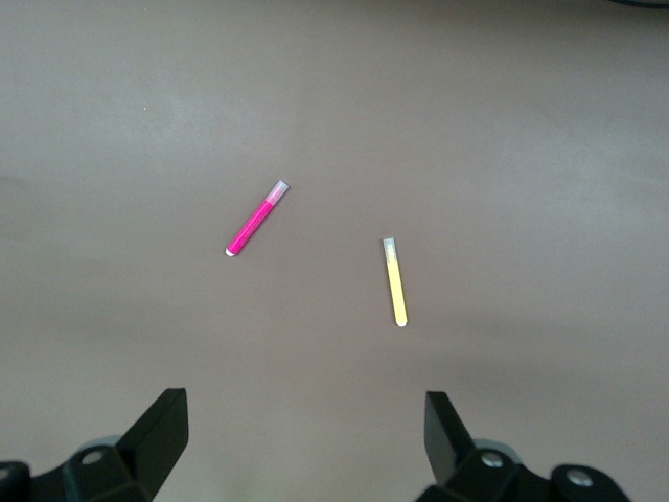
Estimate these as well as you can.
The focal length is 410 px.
If the wrist camera were aimed at the yellow pen at (389, 243), which way should it pan to aim at the magenta-pink pen at (237, 243), left or right?
[A] right [B] left
[B]

If you extend the line from the magenta-pink pen at (237, 243) through the yellow pen at (389, 243) beyond the yellow pen at (389, 243), does it keep heading left or right horizontally?
[A] right [B] left
[A]

